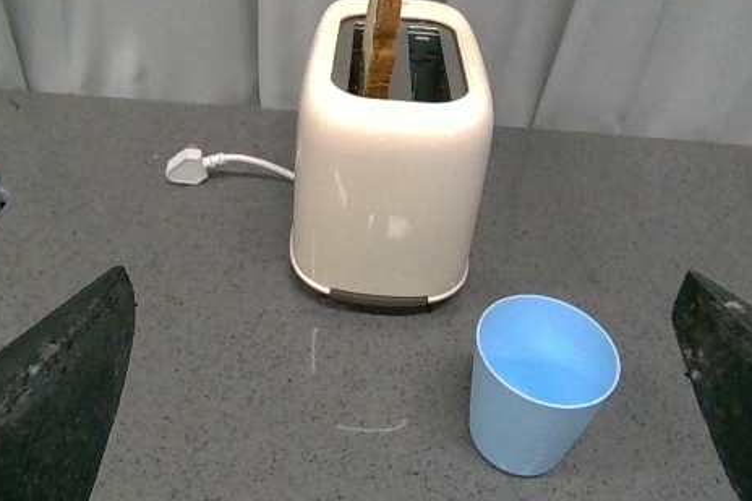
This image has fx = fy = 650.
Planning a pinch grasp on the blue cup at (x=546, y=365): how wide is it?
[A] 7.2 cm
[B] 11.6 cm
[A] 7.2 cm
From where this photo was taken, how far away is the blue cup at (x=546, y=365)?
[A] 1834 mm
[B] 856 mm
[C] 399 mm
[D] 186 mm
[C] 399 mm
